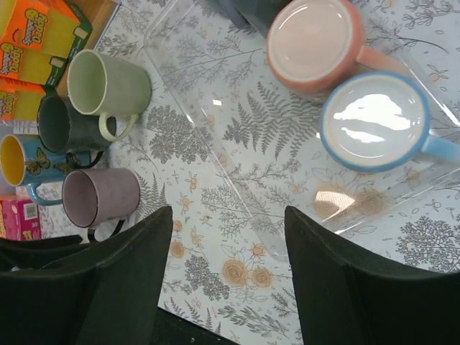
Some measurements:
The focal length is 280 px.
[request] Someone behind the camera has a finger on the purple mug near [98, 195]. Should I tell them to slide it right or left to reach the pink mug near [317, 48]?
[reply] right
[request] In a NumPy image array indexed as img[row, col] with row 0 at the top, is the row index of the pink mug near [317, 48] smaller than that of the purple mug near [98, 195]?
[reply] yes
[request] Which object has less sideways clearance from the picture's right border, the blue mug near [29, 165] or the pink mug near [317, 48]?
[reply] the pink mug
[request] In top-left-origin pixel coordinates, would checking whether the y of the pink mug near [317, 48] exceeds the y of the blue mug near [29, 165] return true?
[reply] no
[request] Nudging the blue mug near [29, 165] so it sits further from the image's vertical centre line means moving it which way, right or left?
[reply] left
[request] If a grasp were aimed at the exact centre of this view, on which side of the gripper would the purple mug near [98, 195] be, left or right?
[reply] left
